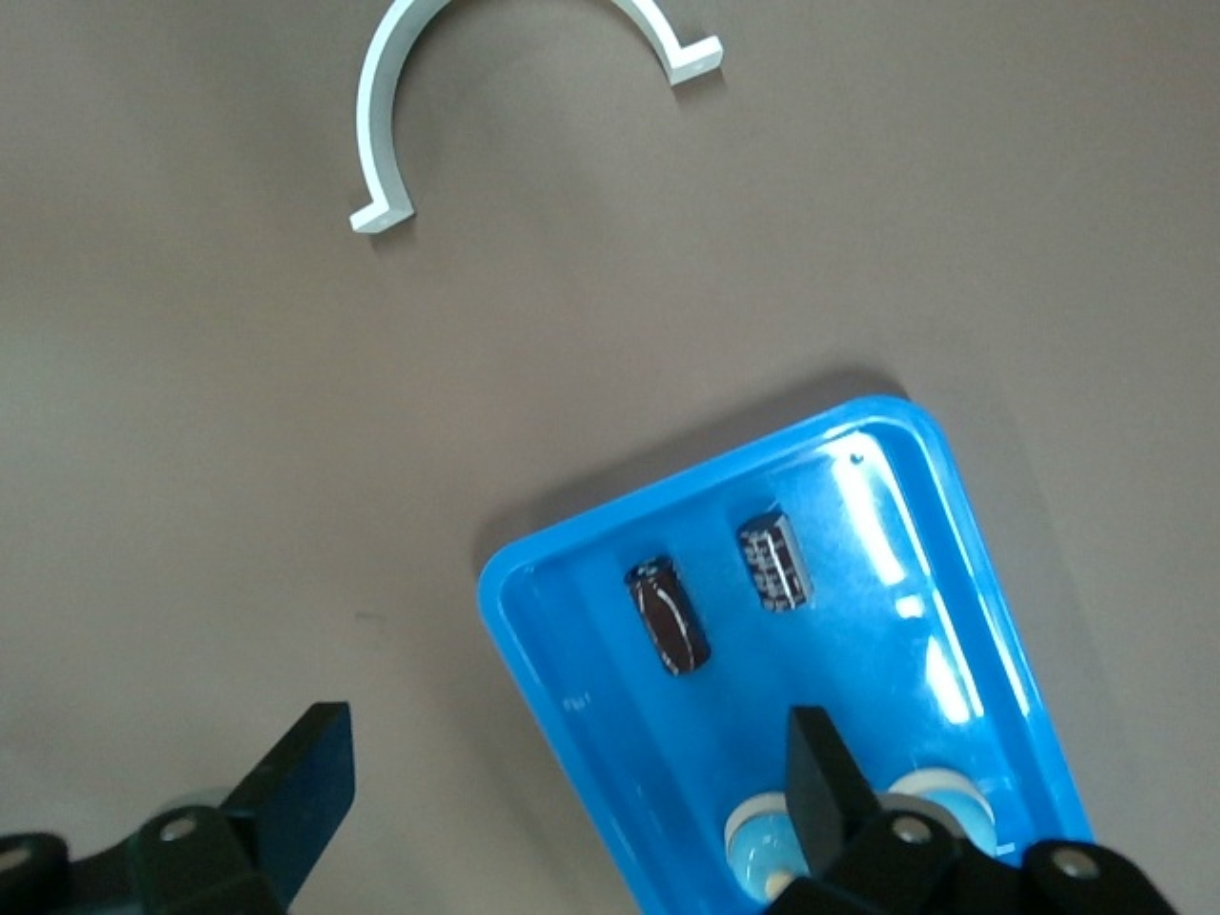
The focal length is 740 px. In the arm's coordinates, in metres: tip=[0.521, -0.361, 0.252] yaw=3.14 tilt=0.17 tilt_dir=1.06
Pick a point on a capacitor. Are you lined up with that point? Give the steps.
Capacitor: pixel (654, 586)
Where the gripper would land: (636, 466)
Offset right in the picture ≈ 0.011 m
Offset up in the picture ≈ -0.060 m
Picture right, in the arm's axes = (cos(yaw), sin(yaw)) = (cos(3.14), sin(3.14)) = (-1.000, 0.002)
Picture up, in the arm's axes = (-sin(yaw), cos(yaw)) = (-0.002, -1.000)
Move = offset right × picture right + offset up × picture up = 0.011 × (-1.000, 0.002) + (-0.060) × (-0.002, -1.000) = (-0.011, 0.060) m
New position = tip + move = (0.521, -0.361) + (-0.011, 0.060) = (0.510, -0.301) m
Distance to move = √((-0.011)² + 0.060²) = 0.061 m
Lined up (within 0.02 m)? 0.061 ≥ 0.02, so no
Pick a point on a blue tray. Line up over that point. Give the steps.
Blue tray: pixel (904, 643)
Where the gripper would land: (636, 466)
Offset right in the picture ≈ 0.154 m
Offset up in the picture ≈ -0.104 m
Picture right, in the arm's axes = (cos(yaw), sin(yaw)) = (cos(3.14), sin(3.14)) = (-1.000, 0.002)
Picture up, in the arm's axes = (-sin(yaw), cos(yaw)) = (-0.002, -1.000)
Move = offset right × picture right + offset up × picture up = 0.154 × (-1.000, 0.002) + (-0.104) × (-0.002, -1.000) = (-0.154, 0.104) m
New position = tip + move = (0.521, -0.361) + (-0.154, 0.104) = (0.367, -0.257) m
Distance to move = √((-0.154)² + 0.104²) = 0.186 m
Lined up before moving (within 0.02 m)? 0.186 ≥ 0.02, so no
